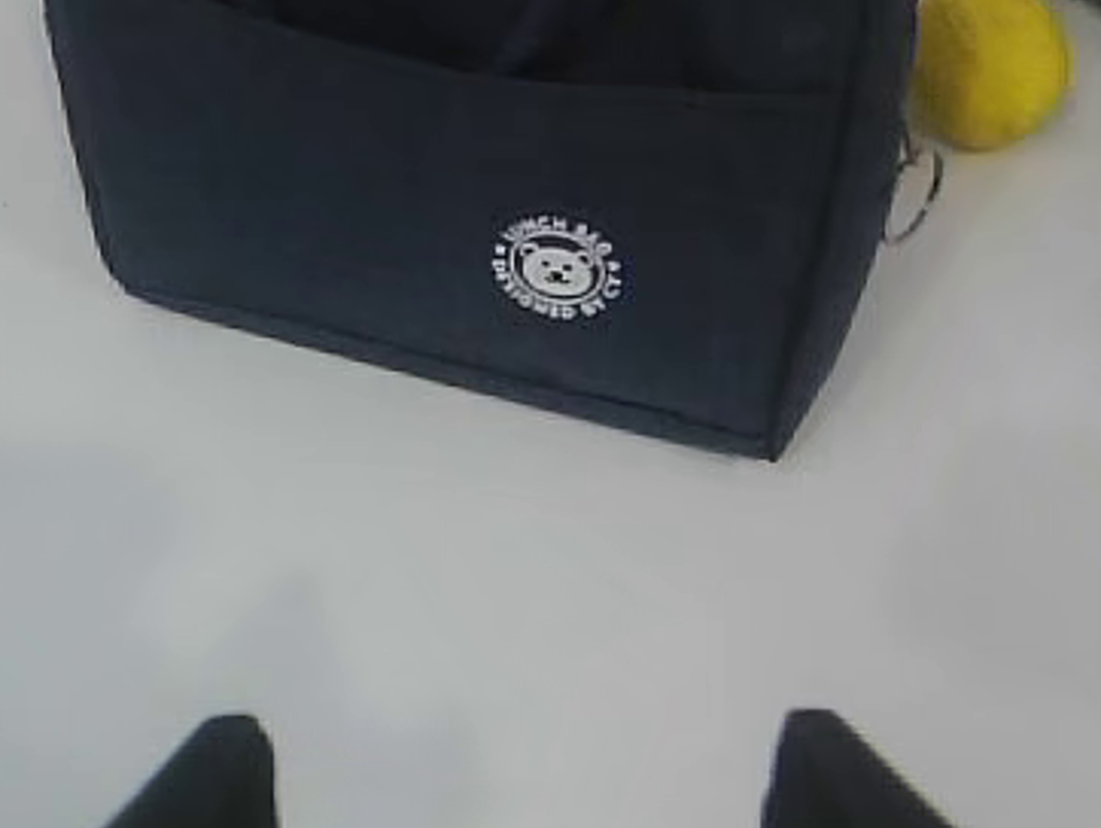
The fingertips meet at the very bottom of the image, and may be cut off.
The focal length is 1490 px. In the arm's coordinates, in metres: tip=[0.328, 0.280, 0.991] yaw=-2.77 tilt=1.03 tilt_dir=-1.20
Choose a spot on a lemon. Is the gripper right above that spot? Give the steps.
Lemon: pixel (993, 59)
Going straight down, the gripper lands: below the image
Error right in the image ≈ 0.156 m
Error up in the image ≈ 0.344 m
Image right, in the arm's axes = (cos(yaw), sin(yaw)) = (cos(-2.77), sin(-2.77)) = (-0.932, -0.363)
Image up, in the arm's axes = (-sin(yaw), cos(yaw)) = (0.363, -0.932)
Move = error right * image right + error up * image up = 0.156 * (-0.932, -0.363) + 0.344 * (0.363, -0.932) = (-0.021, -0.377) m
Target = tip + move = (0.328, 0.280) + (-0.021, -0.377) = (0.307, -0.097) m
Length of the move = sqrt((-0.021)^2 + (-0.377)^2) = 0.378 m
Lined up (within 0.02 m)? 0.378 >= 0.02, so no
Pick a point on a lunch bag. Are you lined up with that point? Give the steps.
Lunch bag: pixel (475, 50)
Going straight down, the gripper lands: below the image
Error right in the image ≈ -0.008 m
Error up in the image ≈ 0.236 m
Image right, in the arm's axes = (cos(yaw), sin(yaw)) = (cos(-2.77), sin(-2.77)) = (-0.932, -0.363)
Image up, in the arm's axes = (-sin(yaw), cos(yaw)) = (0.363, -0.932)
Move = error right * image right + error up * image up = -0.008 * (-0.932, -0.363) + 0.236 * (0.363, -0.932) = (0.093, -0.217) m
Target = tip + move = (0.328, 0.280) + (0.093, -0.217) = (0.421, 0.063) m
Length of the move = sqrt(0.093^2 + (-0.217)^2) = 0.236 m
Lined up (within 0.02 m)? 0.236 >= 0.02, so no
